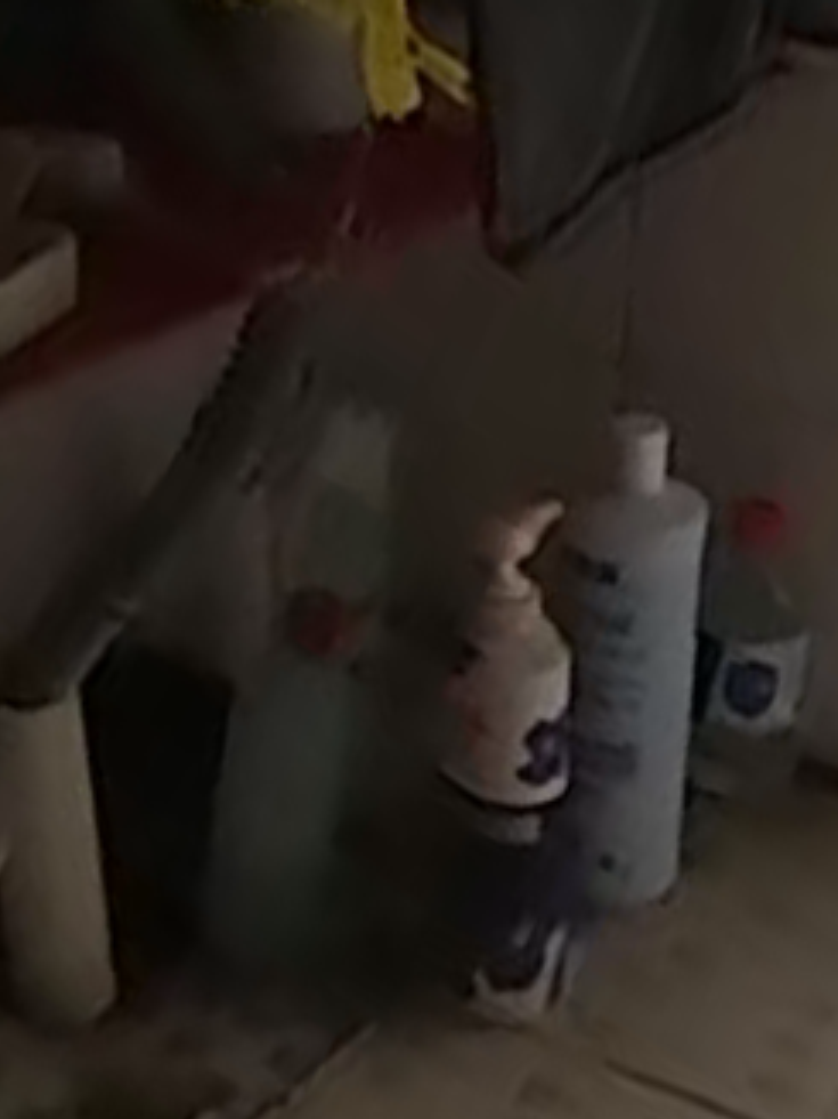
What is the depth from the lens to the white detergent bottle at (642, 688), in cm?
127.9
